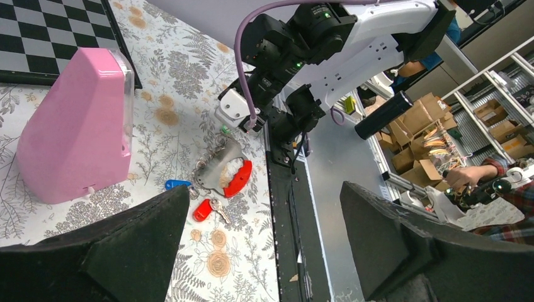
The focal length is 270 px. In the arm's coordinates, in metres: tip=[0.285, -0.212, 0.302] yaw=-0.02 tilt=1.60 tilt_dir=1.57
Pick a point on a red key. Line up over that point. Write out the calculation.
Red key: pixel (204, 210)
Going straight down, the gripper lands at: (134, 301)
Gap right in the image ~ 0.067 m
Gap up in the image ~ 0.147 m
Image right, in the arm's axes = (cos(yaw), sin(yaw)) = (cos(-0.02), sin(-0.02)) = (1.000, -0.020)
Image up, in the arm's axes = (-sin(yaw), cos(yaw)) = (0.020, 1.000)
Move = gap right * image right + gap up * image up = 0.067 * (1.000, -0.020) + 0.147 * (0.020, 1.000) = (0.070, 0.146) m
New position = tip + move = (0.285, -0.212) + (0.070, 0.146) = (0.355, -0.066) m
Length of the move = sqrt(0.070**2 + 0.146**2) = 0.162 m
Lined up to begin with (within 0.02 m)? 0.162 >= 0.02, so no
